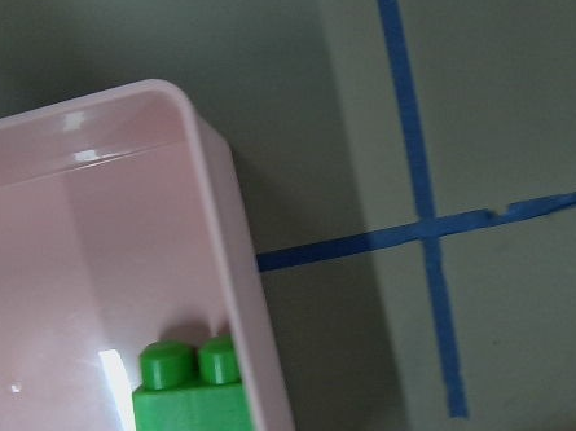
Guess how far the spot at pixel (478, 229) is from the lens. [mm]
=> 313 millimetres
please estimate depth for the spot at pixel (370, 262)
[mm]
=> 320 millimetres
Estimate how far from the lens the spot at pixel (432, 306) is. [mm]
=> 318 millimetres
Estimate the true distance between the spot at pixel (237, 417) and the spot at pixel (207, 422). [mm]
=> 16 millimetres
how far apart the spot at pixel (432, 306) and the spot at pixel (478, 229)
[mm]
=> 47 millimetres
How far off is the spot at pixel (207, 421) from whoever took this picture in mm?
=> 298 millimetres
